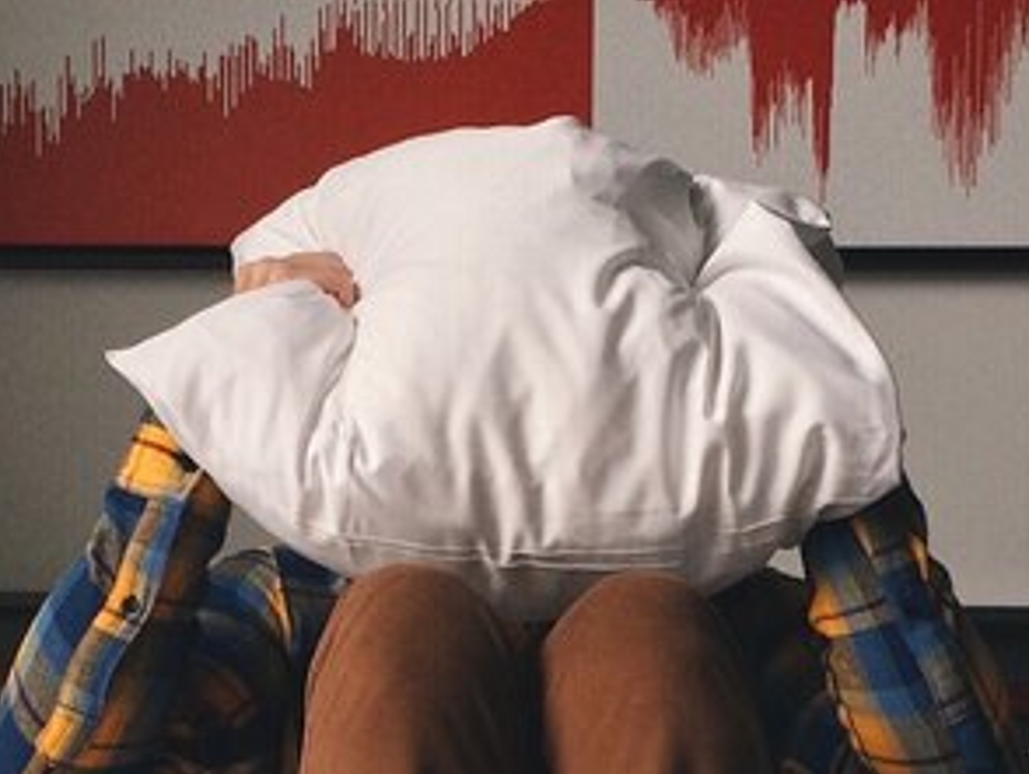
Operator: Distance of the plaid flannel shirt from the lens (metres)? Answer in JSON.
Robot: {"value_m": 2.24}
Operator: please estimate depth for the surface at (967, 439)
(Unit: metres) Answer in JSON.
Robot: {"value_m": 3.50}
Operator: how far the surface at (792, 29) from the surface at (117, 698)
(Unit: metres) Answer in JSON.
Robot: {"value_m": 1.65}
